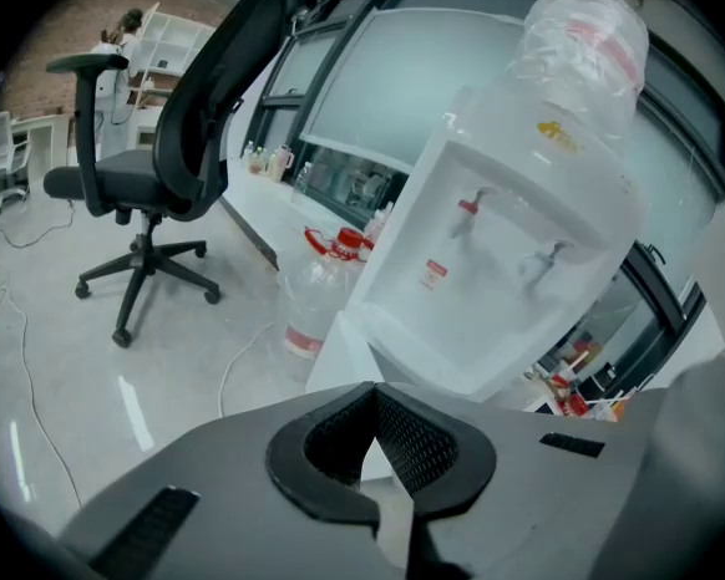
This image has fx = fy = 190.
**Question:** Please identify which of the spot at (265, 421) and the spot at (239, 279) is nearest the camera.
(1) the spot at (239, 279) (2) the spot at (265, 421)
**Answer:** 2

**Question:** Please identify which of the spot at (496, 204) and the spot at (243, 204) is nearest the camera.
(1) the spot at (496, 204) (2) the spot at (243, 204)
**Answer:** 1

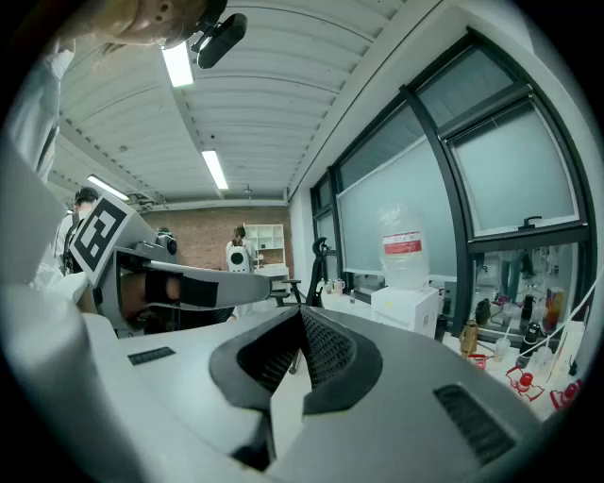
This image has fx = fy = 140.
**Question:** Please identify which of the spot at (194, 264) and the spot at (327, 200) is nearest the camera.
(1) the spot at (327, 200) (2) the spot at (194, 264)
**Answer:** 1

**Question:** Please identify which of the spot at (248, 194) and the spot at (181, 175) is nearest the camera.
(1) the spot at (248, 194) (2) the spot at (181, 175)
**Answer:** 2

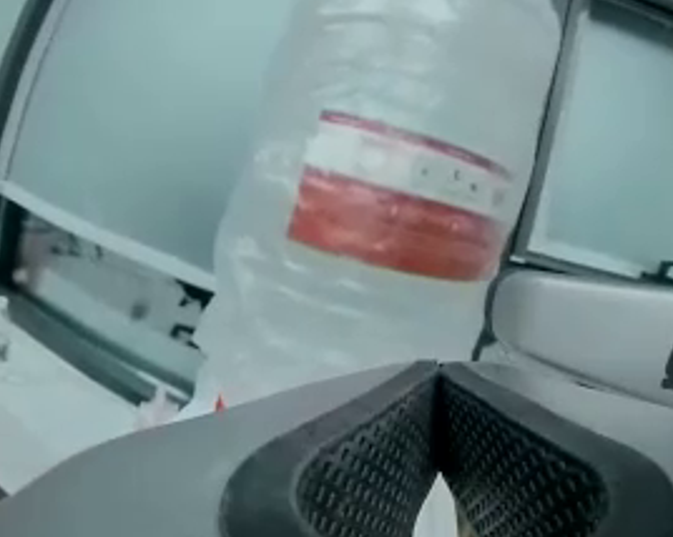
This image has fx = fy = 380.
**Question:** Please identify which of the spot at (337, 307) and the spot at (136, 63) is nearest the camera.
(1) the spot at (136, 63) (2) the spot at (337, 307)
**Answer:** 2

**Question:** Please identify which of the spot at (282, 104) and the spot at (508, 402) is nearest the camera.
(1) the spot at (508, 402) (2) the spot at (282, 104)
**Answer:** 1

